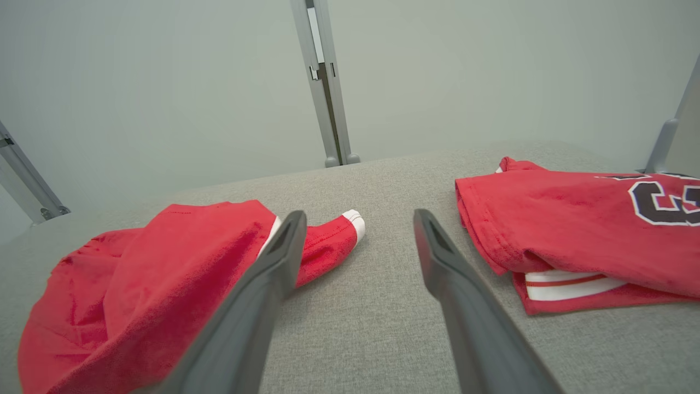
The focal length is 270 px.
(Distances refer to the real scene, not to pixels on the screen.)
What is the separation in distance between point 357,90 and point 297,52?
18.5 cm

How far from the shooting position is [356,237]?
26.0 centimetres

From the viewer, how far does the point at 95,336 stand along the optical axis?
0.195 m

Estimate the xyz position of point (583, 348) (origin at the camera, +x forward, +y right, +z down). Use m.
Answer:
(0.171, 0.155, 0.100)

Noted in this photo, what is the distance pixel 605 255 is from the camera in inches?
7.26

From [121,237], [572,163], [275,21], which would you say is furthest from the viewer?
[275,21]

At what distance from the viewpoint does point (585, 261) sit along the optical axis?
0.588ft

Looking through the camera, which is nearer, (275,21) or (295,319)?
(295,319)

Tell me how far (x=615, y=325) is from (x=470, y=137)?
71.2 cm

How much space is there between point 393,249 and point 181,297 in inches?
7.05

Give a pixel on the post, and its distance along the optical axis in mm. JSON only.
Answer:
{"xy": [322, 109], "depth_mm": 786}

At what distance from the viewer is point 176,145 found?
2.729 feet

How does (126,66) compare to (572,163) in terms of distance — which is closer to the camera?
(572,163)

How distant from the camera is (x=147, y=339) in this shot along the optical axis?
0.533ft

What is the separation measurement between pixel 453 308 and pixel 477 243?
174mm

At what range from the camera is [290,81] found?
74.5cm

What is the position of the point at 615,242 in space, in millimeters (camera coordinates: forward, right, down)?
(202, 208, 35)

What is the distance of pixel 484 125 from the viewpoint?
2.603ft
